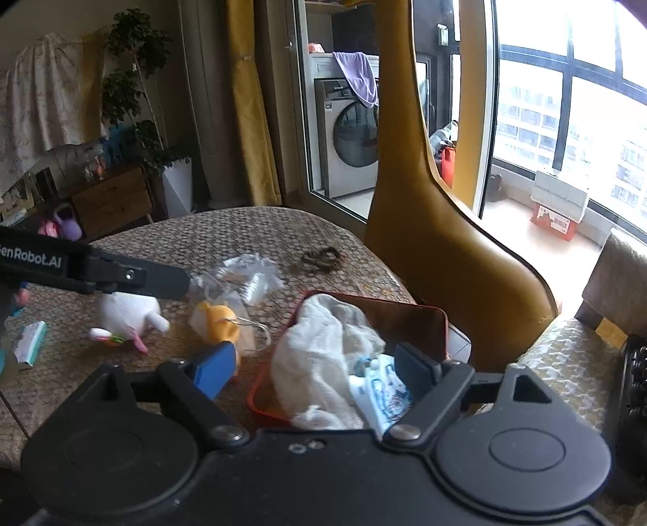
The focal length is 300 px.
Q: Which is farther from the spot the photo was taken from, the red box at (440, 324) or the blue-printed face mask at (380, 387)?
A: The red box, by depth.
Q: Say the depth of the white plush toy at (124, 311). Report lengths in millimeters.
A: I'd estimate 359 mm.
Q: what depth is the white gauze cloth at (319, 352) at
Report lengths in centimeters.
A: I'd estimate 27.0 cm.
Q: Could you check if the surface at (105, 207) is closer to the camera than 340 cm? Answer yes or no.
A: yes
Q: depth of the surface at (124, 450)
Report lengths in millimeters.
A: It's about 45 mm away.
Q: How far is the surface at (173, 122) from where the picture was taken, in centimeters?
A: The depth is 157.2 cm.
